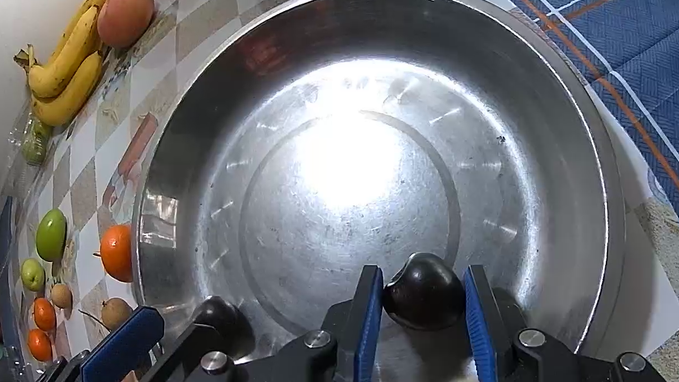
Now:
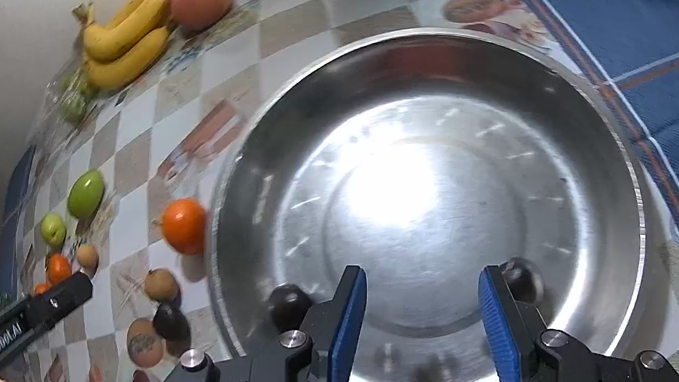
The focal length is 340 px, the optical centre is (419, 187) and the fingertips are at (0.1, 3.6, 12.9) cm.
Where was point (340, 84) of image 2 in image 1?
[239, 72]
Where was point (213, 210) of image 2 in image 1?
[134, 232]
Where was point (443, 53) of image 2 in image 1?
[344, 13]
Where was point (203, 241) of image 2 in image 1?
[131, 267]
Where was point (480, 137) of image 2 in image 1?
[395, 103]
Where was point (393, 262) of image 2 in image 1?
[310, 264]
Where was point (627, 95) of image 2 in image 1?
[578, 25]
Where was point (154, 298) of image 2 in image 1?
[110, 329]
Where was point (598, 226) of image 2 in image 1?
[548, 193]
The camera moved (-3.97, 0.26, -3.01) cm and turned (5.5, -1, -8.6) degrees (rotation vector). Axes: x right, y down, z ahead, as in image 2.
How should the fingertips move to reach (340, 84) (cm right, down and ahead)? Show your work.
In image 1: (239, 72)
Lens distortion: too large to triangulate
Estimated depth ≈ 20.4 cm
Right of the camera ≈ -5.0 cm
Down from the camera ≈ -6.5 cm
Offset = (right, down, depth) - fingertips = (-5.0, -6.5, 20.4) - (0.1, 3.6, 12.9) = (-5.1, -10.1, 7.5) cm
Between the fingers? no
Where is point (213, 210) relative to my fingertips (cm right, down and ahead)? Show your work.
In image 1: (134, 232)
Lens distortion: too large to triangulate
Estimated depth ≈ 16.9 cm
Right of the camera ≈ -11.8 cm
Down from the camera ≈ 1.3 cm
Offset = (right, down, depth) - fingertips = (-11.8, 1.3, 16.9) - (0.1, 3.6, 12.9) = (-11.9, -2.3, 4.0) cm
Between the fingers? no
